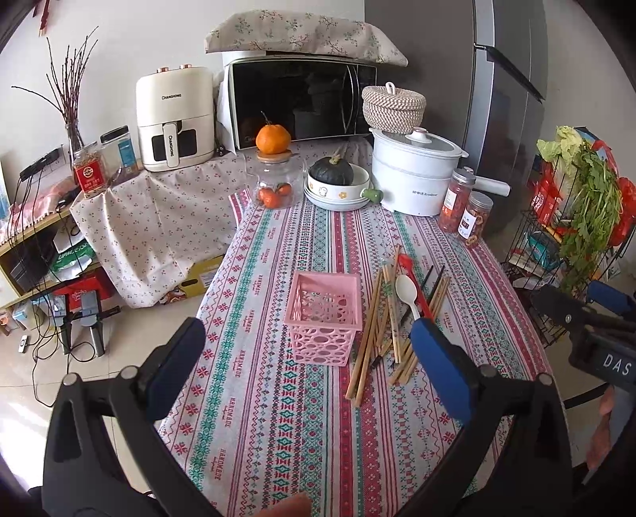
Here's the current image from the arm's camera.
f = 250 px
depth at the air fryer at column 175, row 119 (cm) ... 50.2
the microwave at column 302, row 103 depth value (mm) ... 591
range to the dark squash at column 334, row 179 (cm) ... 52.7
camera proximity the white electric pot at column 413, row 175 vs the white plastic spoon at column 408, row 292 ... white plastic spoon
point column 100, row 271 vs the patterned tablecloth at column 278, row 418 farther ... point column 100, row 271
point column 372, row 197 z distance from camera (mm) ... 516
